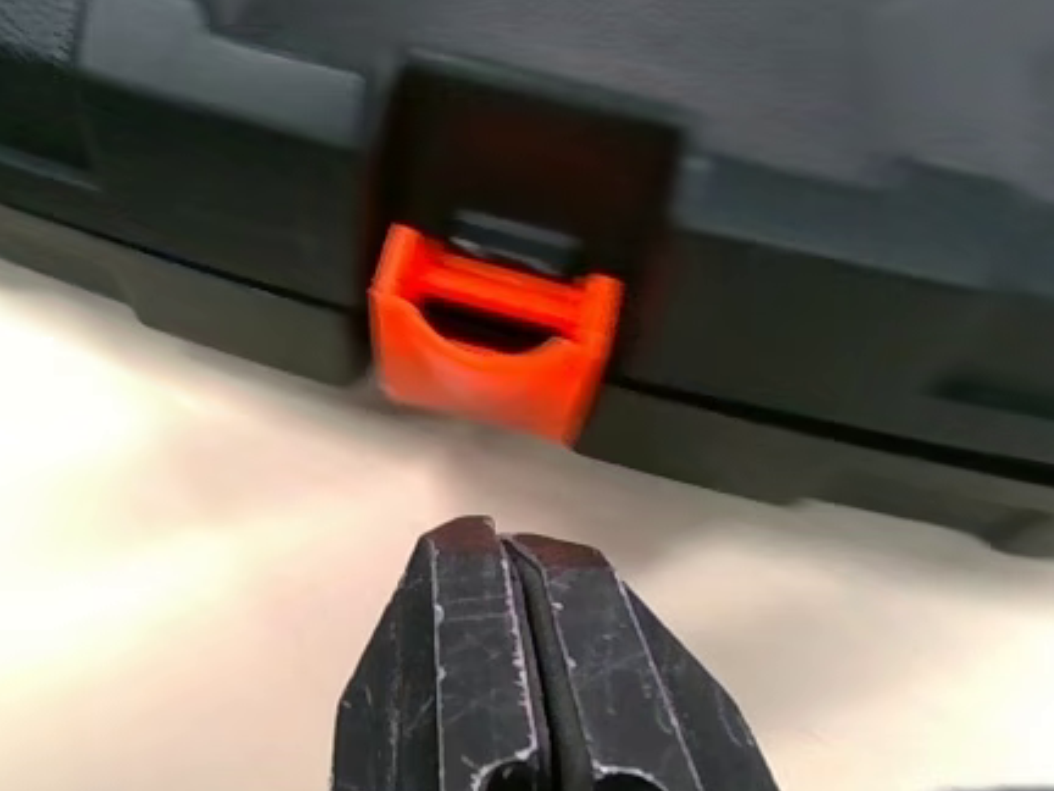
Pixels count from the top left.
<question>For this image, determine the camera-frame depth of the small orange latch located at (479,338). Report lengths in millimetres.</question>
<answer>128 mm</answer>
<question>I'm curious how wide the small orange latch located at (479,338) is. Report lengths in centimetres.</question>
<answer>2.0 cm</answer>
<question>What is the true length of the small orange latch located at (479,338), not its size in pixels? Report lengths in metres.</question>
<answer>0.030 m</answer>
